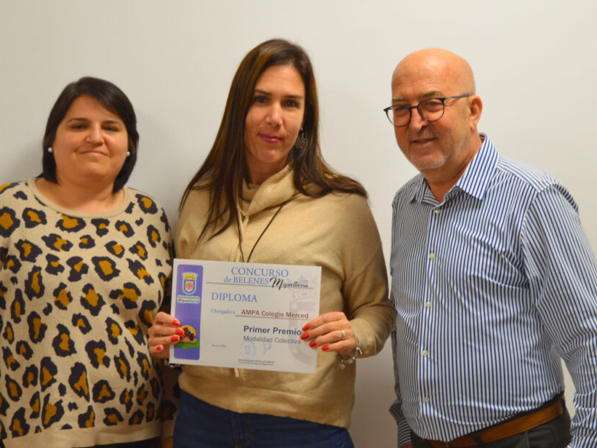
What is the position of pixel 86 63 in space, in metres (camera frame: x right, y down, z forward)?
(-0.82, -0.62, 2.27)

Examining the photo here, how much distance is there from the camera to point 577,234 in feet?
4.92

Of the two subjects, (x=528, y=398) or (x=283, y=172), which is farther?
(x=283, y=172)

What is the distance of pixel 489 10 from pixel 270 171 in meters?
1.04

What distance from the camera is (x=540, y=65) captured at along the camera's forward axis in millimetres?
2238

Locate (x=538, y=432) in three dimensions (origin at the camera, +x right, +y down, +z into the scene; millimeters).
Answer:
(620, 539, 1572)

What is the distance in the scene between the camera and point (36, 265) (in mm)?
1814

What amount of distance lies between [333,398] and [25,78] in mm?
1649

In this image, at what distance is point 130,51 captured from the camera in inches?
89.4

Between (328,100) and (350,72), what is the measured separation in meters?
0.13

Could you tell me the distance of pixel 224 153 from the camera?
198 centimetres

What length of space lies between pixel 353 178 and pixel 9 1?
1482 millimetres

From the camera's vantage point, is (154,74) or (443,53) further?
(154,74)

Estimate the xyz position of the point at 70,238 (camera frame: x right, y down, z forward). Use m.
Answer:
(-0.72, 0.05, 1.87)

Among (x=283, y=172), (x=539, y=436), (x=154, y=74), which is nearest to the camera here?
(x=539, y=436)

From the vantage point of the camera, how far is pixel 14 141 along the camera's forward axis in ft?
7.48

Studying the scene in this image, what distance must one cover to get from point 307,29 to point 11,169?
4.15 ft

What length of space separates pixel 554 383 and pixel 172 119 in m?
1.58

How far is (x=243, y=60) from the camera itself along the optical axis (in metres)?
1.91

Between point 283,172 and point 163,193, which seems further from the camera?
point 163,193

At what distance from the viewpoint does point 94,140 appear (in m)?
1.91

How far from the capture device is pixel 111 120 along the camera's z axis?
6.47ft

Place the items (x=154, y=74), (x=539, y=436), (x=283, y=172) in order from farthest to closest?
(x=154, y=74), (x=283, y=172), (x=539, y=436)
